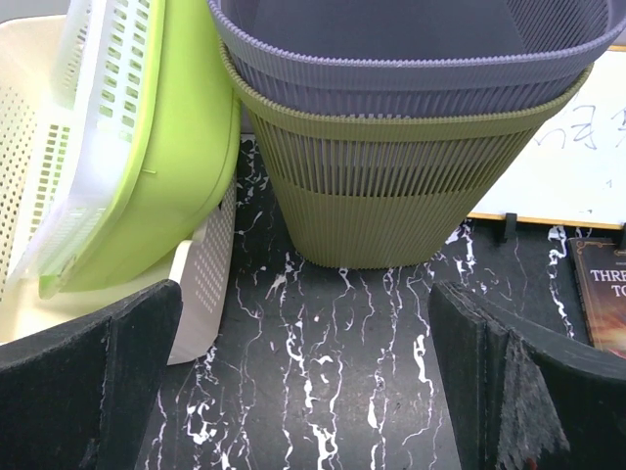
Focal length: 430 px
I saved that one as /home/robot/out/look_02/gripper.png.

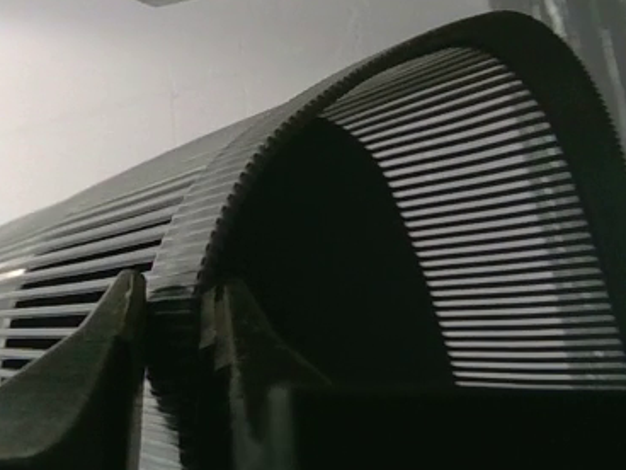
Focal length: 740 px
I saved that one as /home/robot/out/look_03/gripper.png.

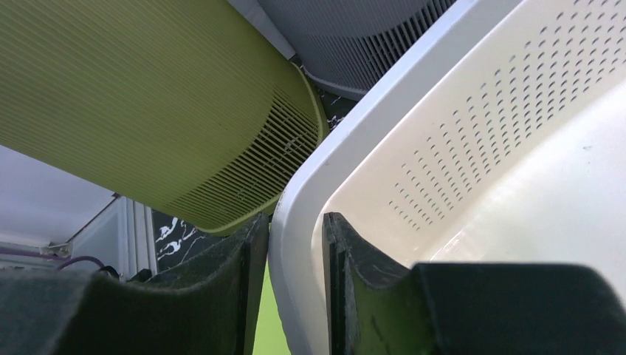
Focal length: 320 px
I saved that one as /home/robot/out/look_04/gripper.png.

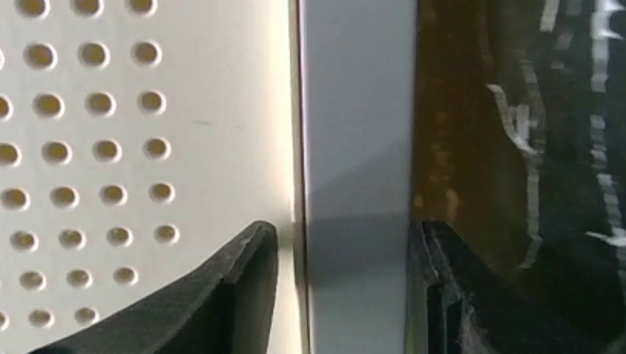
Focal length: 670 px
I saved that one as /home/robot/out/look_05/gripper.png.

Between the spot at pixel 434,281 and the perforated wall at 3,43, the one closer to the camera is the spot at pixel 434,281.
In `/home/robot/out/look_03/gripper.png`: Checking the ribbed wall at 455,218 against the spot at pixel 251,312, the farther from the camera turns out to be the ribbed wall at 455,218.
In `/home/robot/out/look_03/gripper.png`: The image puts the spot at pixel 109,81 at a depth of 775 mm.
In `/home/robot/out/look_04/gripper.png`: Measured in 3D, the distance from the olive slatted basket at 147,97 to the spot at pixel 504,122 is 259 mm.
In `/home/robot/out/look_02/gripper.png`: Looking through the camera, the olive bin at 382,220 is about 379 mm away.
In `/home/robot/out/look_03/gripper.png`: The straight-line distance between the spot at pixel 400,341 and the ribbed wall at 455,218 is 46 mm.
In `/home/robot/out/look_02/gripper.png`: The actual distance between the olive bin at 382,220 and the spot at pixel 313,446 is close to 250 mm.
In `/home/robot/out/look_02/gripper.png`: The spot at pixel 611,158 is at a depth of 498 mm.
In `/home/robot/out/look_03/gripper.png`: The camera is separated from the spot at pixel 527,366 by 257 mm.
